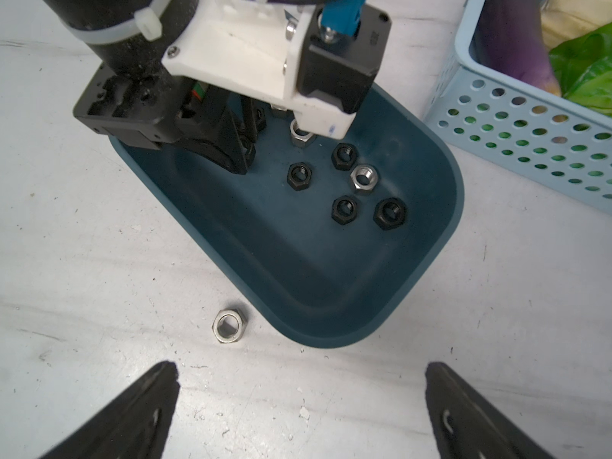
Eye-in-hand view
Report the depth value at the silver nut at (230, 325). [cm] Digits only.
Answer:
21
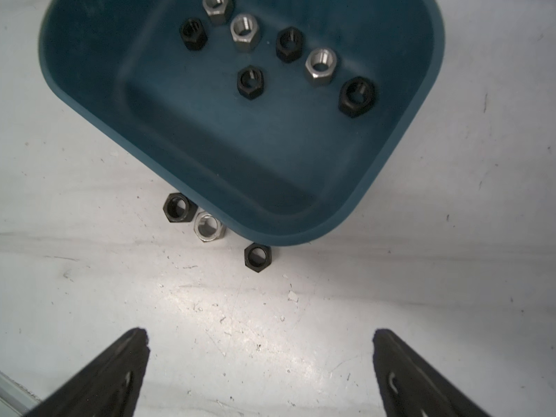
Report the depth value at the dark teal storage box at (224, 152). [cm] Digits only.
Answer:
20
